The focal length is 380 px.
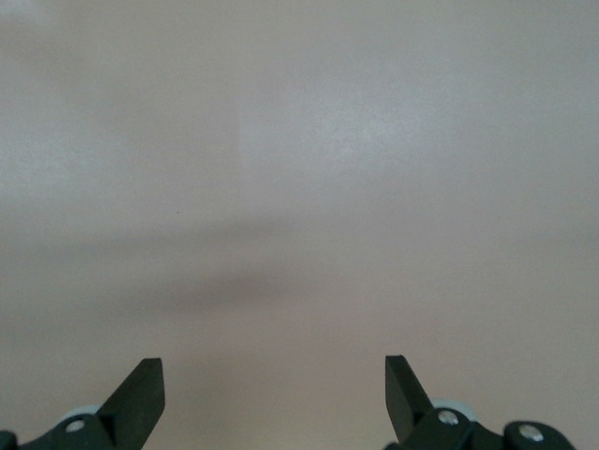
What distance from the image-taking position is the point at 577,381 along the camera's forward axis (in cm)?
65.5

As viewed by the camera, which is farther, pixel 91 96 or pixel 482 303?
pixel 482 303

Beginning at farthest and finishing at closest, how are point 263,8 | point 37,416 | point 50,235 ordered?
1. point 37,416
2. point 50,235
3. point 263,8

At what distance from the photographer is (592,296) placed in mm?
633

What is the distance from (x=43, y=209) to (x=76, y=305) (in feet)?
0.552

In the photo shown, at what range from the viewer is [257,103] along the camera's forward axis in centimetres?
59.1

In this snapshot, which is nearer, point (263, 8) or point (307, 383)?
point (263, 8)

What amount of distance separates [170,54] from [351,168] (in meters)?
0.335

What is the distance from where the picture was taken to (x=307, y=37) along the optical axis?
0.577 metres

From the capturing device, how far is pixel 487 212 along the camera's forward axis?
614 millimetres

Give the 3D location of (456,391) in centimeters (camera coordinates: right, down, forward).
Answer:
(27.7, 29.2, 65.8)

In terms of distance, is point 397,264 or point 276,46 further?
point 397,264

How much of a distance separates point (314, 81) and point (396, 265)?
0.325 meters

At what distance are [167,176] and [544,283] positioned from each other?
0.652 metres

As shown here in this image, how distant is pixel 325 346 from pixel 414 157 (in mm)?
350

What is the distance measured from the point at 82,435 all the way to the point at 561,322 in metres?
0.750

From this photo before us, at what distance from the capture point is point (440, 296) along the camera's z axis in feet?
2.081

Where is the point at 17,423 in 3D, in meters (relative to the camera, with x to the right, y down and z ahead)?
(-0.501, 0.351, 0.667)

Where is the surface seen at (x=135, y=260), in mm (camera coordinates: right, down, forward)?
(-274, 59, 628)

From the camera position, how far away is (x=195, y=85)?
1.927 ft

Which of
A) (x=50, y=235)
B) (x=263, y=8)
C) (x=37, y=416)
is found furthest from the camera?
(x=37, y=416)

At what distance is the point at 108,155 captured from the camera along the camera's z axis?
603 millimetres

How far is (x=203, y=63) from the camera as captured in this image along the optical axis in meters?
0.583
